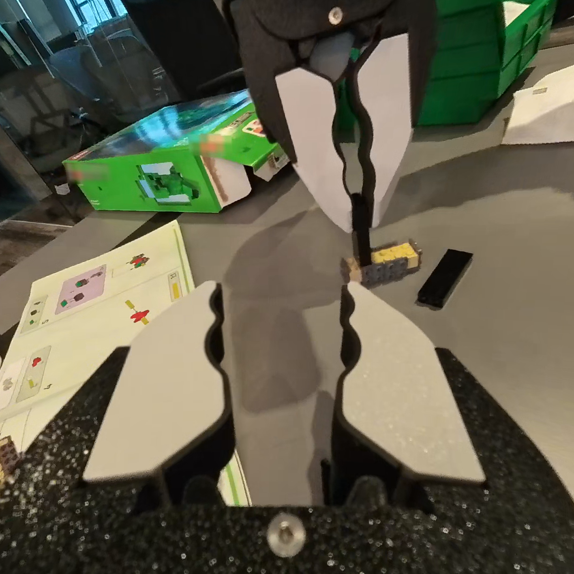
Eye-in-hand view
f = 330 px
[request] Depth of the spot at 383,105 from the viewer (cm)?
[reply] Roughly 17.3cm from the viewpoint.
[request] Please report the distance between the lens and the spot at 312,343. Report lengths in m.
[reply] Roughly 0.209m.
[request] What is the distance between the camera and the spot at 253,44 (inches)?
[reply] Estimated at 6.3in.
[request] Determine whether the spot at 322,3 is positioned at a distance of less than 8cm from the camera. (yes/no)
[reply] No.
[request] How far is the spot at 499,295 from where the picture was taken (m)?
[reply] It's roughly 0.201m from the lens.
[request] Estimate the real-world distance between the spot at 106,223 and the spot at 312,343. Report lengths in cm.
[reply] Best guess: 39.4cm.
